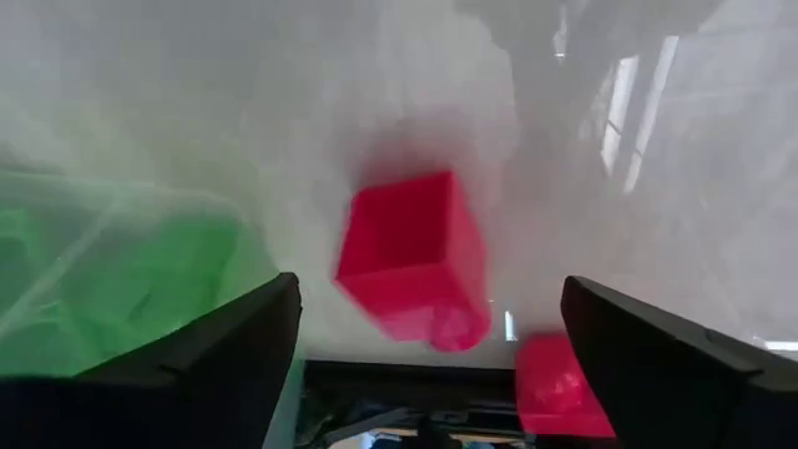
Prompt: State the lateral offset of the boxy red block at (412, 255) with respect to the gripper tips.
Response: Left 0.7 centimetres

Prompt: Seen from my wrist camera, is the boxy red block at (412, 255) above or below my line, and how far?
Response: Up 1.2 centimetres

